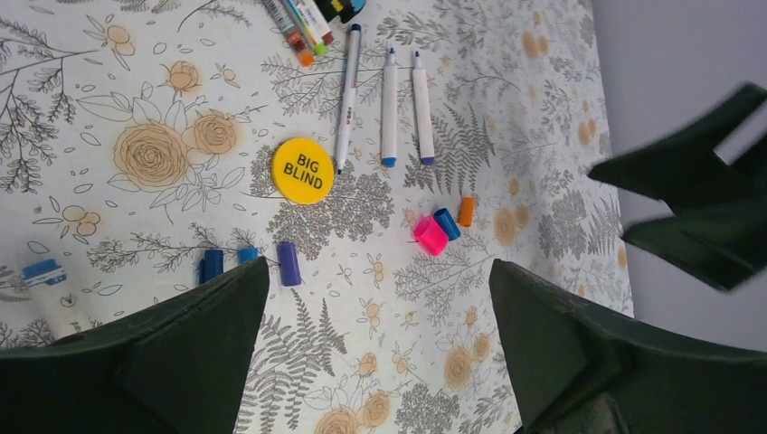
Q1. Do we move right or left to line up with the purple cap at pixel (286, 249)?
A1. With the gripper as reference, the purple cap at pixel (286, 249) sits to the left.

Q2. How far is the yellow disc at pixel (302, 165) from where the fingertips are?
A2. Straight-line range from the fingertips to the yellow disc at pixel (302, 165): 16.5 cm.

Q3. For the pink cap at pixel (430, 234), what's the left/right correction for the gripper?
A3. Laterally, the pink cap at pixel (430, 234) lies away from the gripper tips by 4.3 cm to the right.

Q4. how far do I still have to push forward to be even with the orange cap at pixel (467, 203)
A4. The forward distance from the fingertips along the gripper's pointing direction to the orange cap at pixel (467, 203) is 19.6 cm.

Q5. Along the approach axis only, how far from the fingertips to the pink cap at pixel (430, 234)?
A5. Counting only the direction the gripper points, the pink cap at pixel (430, 234) is ahead of the jaw tips by 14.0 cm.

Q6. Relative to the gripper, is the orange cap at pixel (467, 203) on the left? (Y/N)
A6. N.

